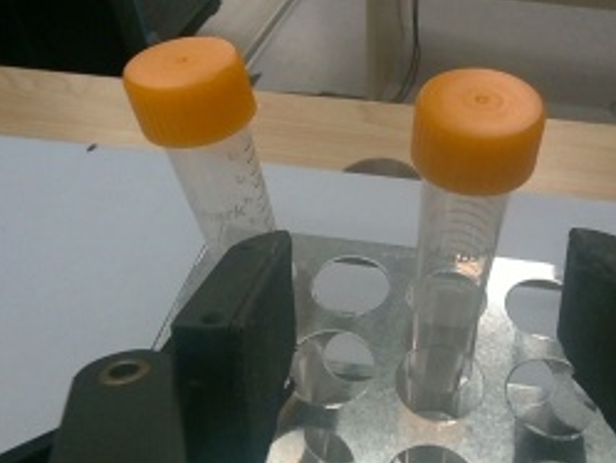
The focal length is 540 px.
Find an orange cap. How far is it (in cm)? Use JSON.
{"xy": [189, 87], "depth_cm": 8.9}
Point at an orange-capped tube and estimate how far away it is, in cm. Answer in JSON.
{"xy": [481, 110], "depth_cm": 8.3}
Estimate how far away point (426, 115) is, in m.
0.083
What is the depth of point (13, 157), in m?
0.278
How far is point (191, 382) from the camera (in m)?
0.070
